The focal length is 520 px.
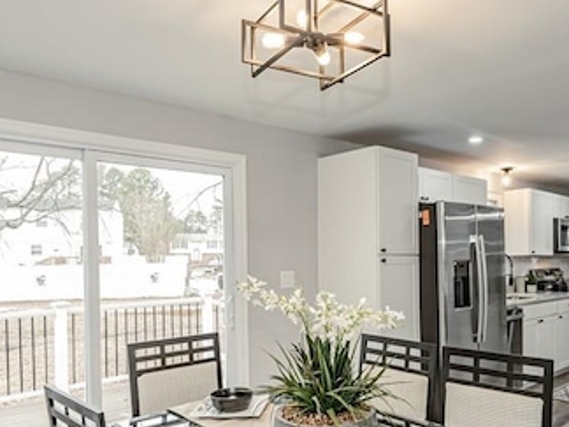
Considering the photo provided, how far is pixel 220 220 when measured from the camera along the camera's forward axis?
12.6 ft

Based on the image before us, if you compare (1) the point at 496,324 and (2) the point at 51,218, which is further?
(1) the point at 496,324

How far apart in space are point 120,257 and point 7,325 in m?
0.90

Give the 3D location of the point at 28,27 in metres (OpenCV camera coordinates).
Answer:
(-1.06, -0.77, 2.47)

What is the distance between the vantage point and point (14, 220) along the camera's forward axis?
3.23 metres

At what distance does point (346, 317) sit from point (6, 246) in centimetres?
235

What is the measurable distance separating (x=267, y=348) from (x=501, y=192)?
3635mm

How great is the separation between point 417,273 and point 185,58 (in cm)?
242

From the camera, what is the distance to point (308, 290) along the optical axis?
4.11m

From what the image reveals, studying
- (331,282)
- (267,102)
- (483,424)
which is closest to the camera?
(483,424)

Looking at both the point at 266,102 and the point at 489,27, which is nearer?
the point at 489,27

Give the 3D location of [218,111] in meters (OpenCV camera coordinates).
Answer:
(-0.42, -0.67, 3.70)

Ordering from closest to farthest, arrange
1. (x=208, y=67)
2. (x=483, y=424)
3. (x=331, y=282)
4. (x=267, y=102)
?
1. (x=483, y=424)
2. (x=208, y=67)
3. (x=267, y=102)
4. (x=331, y=282)

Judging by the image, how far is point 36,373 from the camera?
3.87 m

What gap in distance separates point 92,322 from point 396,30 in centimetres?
236

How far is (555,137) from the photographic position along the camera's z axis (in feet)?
13.7

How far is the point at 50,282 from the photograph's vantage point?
3313mm

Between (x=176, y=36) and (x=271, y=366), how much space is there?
2.36 meters

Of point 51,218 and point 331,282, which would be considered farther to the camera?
point 331,282

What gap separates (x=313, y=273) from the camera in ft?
13.6

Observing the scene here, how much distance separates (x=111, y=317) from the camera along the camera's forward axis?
137 inches

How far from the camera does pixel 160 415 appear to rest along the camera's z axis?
2.29m

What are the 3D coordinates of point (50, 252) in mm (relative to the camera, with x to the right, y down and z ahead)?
(-1354, 243, 3290)
